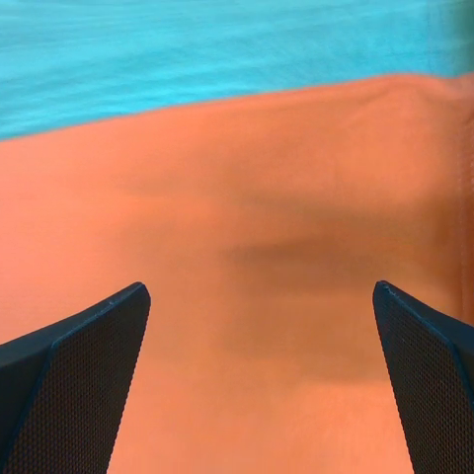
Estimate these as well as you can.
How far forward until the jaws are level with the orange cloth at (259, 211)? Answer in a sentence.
Measured along the approach axis, the fingertips are short of the orange cloth at (259, 211) by 58 millimeters.
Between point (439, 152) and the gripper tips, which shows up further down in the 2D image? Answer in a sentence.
The gripper tips are further down in the 2D image.
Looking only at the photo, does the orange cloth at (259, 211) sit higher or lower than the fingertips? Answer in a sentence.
In the photo, the orange cloth at (259, 211) appears higher than the fingertips.
